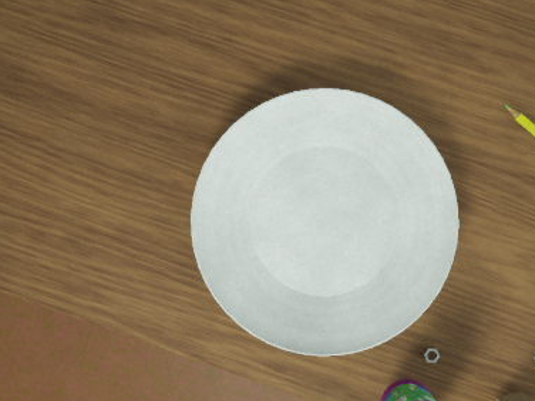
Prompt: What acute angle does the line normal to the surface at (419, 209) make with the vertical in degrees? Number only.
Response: 27

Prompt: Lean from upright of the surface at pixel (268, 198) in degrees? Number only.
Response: 90

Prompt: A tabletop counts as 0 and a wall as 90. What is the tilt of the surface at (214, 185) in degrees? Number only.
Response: 33

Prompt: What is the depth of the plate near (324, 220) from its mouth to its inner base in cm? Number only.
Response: 2.8

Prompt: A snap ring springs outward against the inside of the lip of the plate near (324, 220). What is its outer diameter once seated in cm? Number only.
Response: 23.7

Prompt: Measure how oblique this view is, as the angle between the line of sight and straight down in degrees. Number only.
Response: 6

